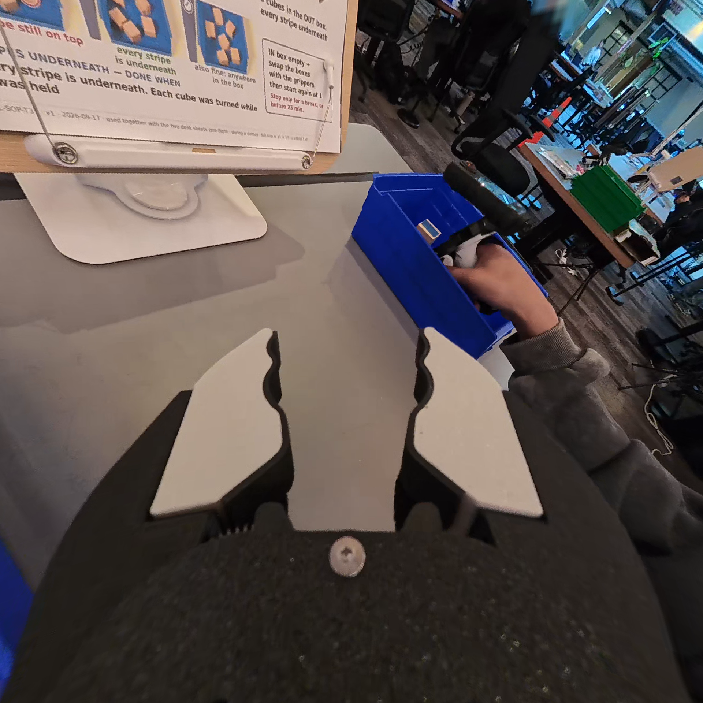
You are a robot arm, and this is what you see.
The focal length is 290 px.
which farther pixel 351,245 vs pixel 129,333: pixel 351,245
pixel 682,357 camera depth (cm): 312.4
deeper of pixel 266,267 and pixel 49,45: pixel 266,267
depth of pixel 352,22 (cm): 28.4
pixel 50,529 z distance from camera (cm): 20.1
